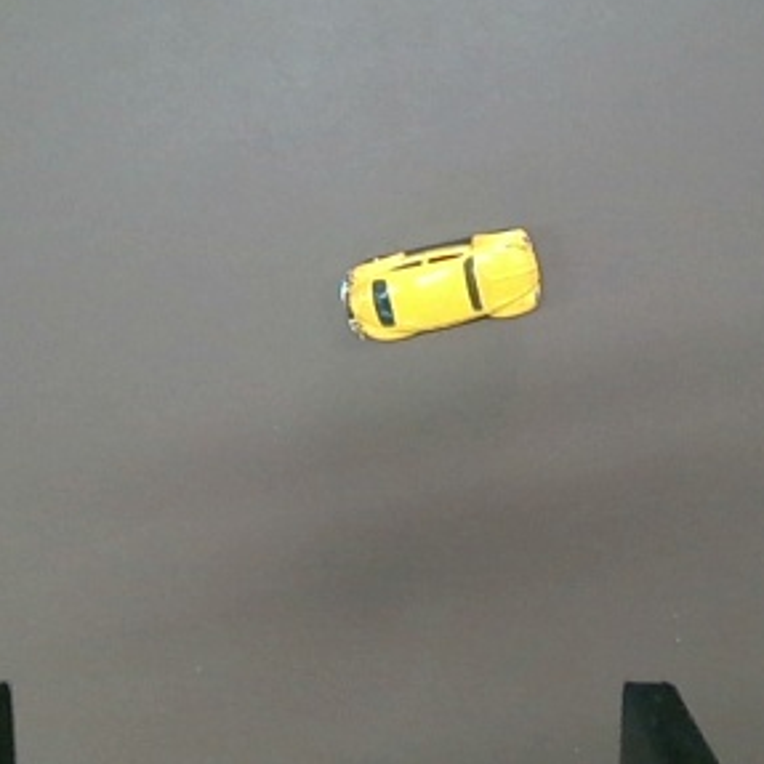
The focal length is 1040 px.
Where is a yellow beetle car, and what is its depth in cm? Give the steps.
Location: (480, 278)
Opposite edges: (343, 305), (539, 267)
Span in pixels = sqrt((539 - 343)^2 + (305 - 267)^2) = 200 px
True span ≈ 10.9 cm
Depth = focal length * true span / span in pixels = 1040 * 10.9 / 200 = 56.7 cm
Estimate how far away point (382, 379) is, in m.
0.596
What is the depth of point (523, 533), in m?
0.607
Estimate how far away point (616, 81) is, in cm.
56.7
